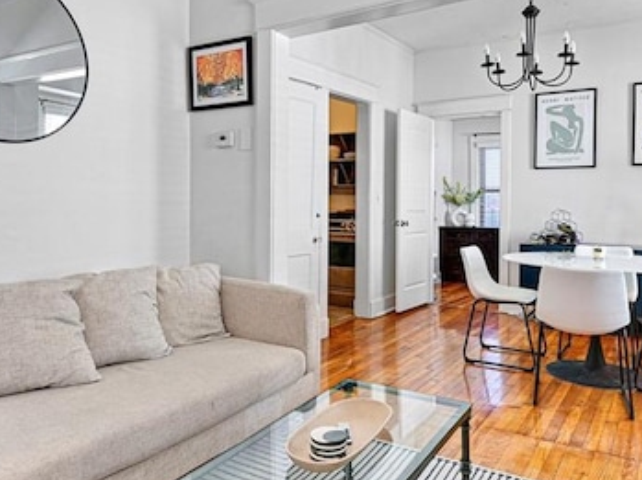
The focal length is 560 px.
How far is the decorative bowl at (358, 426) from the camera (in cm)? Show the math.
Edges: (298, 467), (380, 400)
Real size ~ 33.7 cm
Size in pixels = sqrt((380 - 298)**2 + (467 - 400)**2) = 106 px
Depth = focal length * real size / size in pixels = 560 * 33.7 / 106 = 178.0 cm
